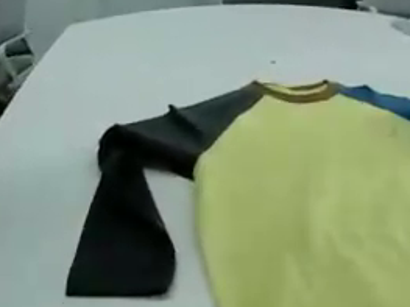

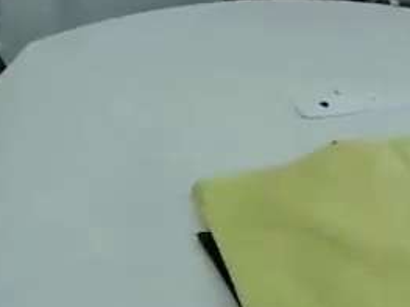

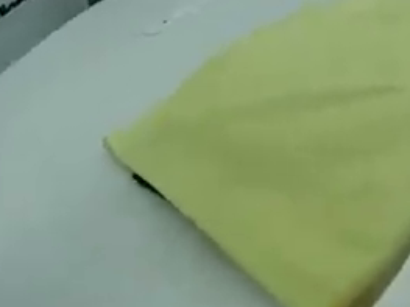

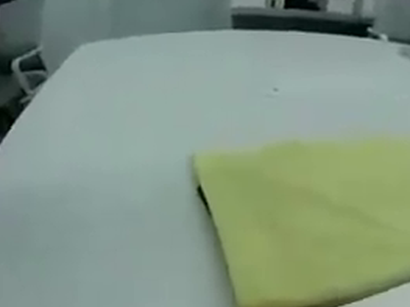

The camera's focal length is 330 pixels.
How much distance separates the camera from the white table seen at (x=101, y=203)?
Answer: about 338 millimeters
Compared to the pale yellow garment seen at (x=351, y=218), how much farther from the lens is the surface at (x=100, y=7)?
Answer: about 2040 millimeters
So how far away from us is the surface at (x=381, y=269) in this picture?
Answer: about 235 millimeters
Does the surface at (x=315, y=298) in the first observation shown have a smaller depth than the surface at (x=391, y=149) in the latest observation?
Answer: yes
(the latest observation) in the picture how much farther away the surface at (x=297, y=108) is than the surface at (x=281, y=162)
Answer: about 143 millimeters
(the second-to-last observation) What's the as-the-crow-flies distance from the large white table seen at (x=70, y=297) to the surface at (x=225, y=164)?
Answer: about 128 millimeters
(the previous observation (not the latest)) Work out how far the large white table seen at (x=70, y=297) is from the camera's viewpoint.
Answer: about 181 millimeters
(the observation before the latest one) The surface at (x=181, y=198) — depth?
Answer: about 186 millimeters
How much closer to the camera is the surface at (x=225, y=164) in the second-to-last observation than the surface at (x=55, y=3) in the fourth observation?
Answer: 1955 millimeters
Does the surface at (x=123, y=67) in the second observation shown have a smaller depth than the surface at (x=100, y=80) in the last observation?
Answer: yes
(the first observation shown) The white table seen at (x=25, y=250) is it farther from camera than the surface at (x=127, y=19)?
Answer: no
